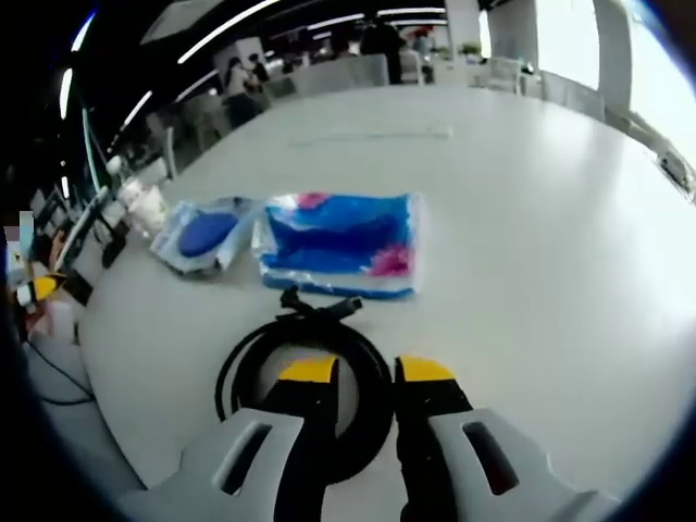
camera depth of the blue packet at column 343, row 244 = 176 mm
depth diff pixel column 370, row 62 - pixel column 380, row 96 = 154 mm
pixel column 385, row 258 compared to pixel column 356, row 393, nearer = pixel column 356, row 393
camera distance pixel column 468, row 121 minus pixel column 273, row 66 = -1893 mm
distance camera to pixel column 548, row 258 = 145 mm
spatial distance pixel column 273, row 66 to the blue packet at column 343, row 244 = 3541 mm
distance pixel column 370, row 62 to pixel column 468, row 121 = 718 mm
